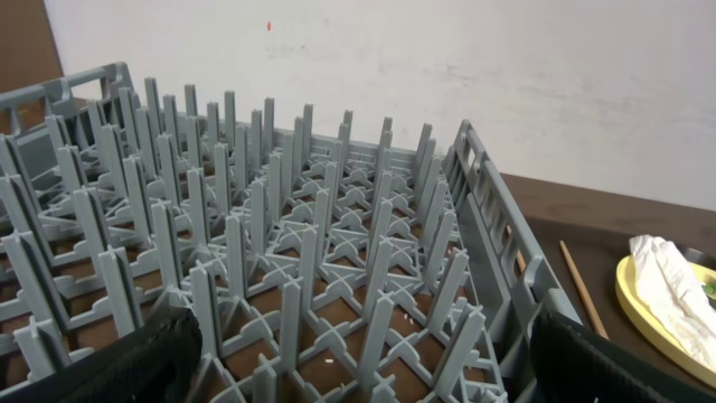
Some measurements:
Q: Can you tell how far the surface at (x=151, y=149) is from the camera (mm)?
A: roughly 421 mm
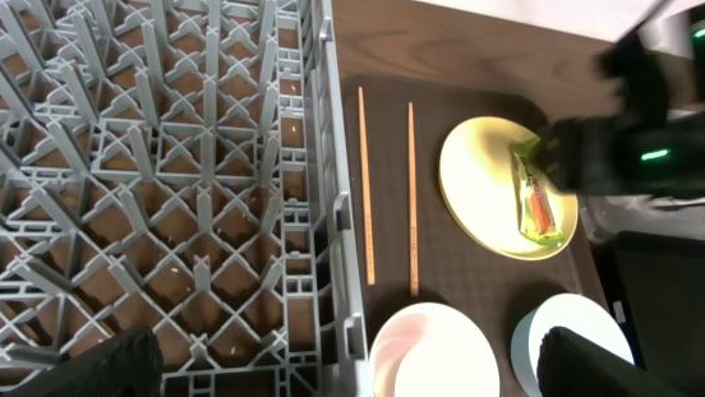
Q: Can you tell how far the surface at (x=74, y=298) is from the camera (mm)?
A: roughly 317 mm
